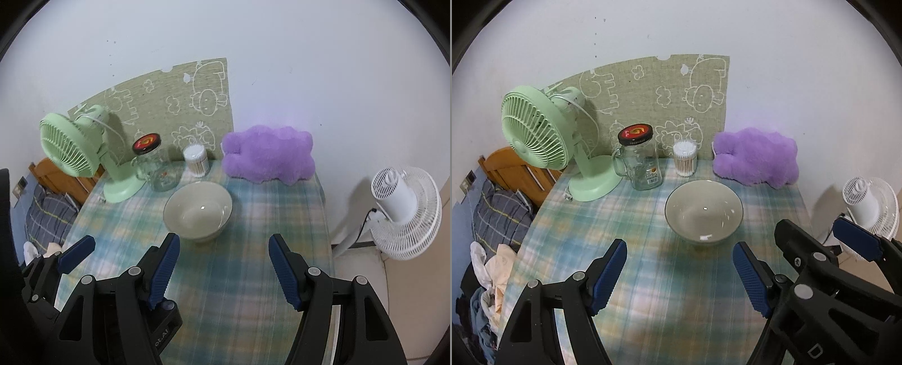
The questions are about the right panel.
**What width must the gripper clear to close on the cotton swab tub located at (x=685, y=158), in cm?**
5.4 centimeters wide.

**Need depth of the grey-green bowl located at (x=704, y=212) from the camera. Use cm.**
The grey-green bowl located at (x=704, y=212) sits about 32.5 centimeters away.

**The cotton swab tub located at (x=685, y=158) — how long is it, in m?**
I make the cotton swab tub located at (x=685, y=158) about 0.092 meters.

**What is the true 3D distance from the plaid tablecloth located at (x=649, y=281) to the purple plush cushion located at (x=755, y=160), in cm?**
The distance is about 32.4 centimeters.

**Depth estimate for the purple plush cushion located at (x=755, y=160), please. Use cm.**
34.8 centimeters.

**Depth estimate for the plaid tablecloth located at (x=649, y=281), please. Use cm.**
Roughly 26.4 centimeters from the viewpoint.

